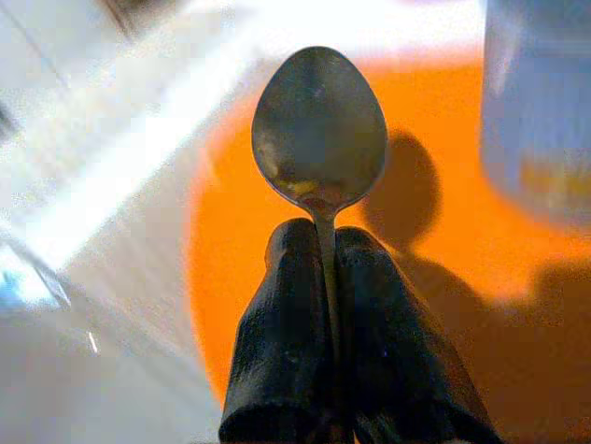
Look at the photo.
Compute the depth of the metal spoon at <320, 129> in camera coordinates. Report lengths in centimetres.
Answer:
11.4 centimetres.
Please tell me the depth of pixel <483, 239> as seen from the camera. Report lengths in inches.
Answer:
4.8 inches.
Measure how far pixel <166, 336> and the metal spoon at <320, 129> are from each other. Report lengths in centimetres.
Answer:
11.3 centimetres.
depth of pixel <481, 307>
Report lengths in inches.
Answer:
4.3 inches.
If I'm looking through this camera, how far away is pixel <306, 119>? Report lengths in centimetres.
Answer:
11.4 centimetres.
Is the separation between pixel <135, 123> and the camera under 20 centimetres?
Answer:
No.
